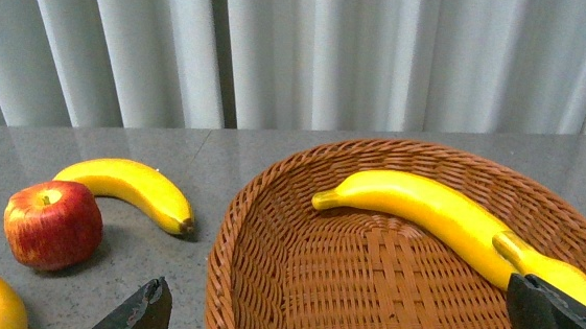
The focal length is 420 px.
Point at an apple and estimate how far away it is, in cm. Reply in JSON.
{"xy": [53, 225], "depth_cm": 31.7}
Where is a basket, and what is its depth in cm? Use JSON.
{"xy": [350, 326], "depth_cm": 28.1}
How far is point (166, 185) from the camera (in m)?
0.404
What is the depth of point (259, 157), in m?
0.543
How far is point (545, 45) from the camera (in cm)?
58.9
